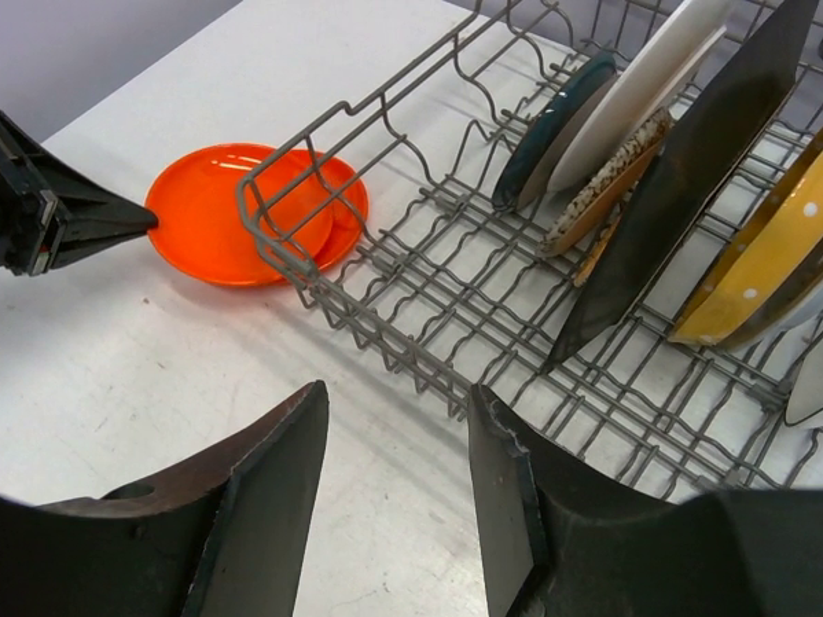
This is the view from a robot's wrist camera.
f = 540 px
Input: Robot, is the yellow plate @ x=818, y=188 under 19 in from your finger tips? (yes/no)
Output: yes
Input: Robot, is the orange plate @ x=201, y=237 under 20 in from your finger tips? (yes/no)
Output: yes
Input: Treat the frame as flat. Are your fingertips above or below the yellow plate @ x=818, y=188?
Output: below
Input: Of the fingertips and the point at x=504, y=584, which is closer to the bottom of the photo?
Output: the point at x=504, y=584
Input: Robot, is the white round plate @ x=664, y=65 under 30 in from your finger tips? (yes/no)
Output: yes
